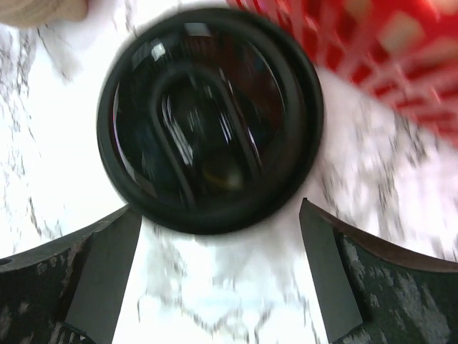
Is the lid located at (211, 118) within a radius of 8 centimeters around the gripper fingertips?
Yep.
